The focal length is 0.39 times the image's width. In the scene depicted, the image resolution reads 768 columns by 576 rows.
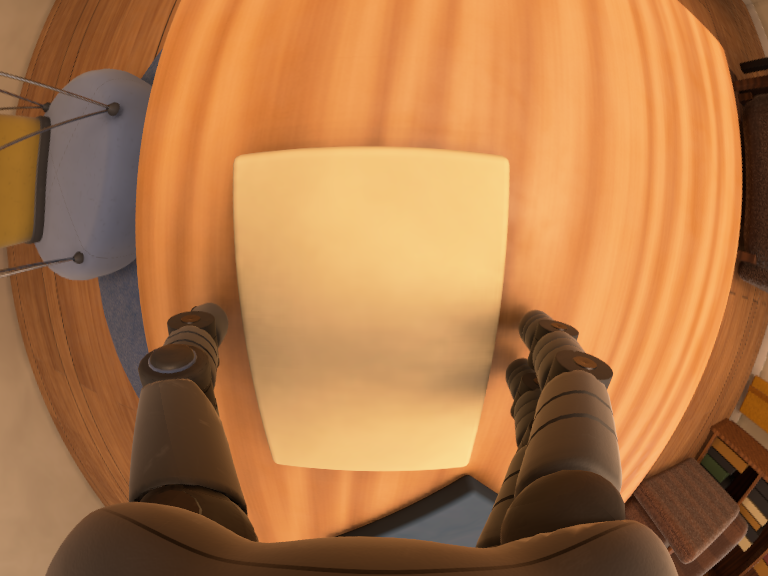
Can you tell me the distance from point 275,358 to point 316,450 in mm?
71

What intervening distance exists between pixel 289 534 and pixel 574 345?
1.098 feet

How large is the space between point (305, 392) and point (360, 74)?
18.1 centimetres

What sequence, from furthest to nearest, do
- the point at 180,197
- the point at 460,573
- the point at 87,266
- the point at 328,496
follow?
the point at 87,266 → the point at 328,496 → the point at 180,197 → the point at 460,573

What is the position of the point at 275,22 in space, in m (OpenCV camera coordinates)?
(-0.067, -0.163, 0.121)

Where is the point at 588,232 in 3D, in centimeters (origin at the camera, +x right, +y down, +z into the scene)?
(13.2, -3.6, 15.7)

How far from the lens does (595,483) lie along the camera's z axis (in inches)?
1.38

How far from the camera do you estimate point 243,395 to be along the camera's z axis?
0.600ft

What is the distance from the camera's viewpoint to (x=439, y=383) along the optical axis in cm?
15.6

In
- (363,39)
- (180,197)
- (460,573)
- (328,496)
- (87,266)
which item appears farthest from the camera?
(87,266)

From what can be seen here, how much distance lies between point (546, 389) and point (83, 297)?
3.895ft

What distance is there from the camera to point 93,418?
76.1 cm

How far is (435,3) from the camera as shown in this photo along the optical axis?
0.12 meters

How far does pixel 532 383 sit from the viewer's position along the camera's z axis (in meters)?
0.13

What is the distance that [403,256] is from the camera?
0.453 feet

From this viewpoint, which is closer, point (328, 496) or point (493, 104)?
point (493, 104)

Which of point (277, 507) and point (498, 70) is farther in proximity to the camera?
point (277, 507)

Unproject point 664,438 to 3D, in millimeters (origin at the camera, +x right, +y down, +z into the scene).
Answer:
(361, 194, 221)

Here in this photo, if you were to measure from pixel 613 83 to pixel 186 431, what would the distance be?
287 mm

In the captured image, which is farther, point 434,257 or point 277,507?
point 277,507

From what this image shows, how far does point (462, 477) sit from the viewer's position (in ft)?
0.67

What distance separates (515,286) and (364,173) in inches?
4.27

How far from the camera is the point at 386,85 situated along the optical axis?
0.445 feet
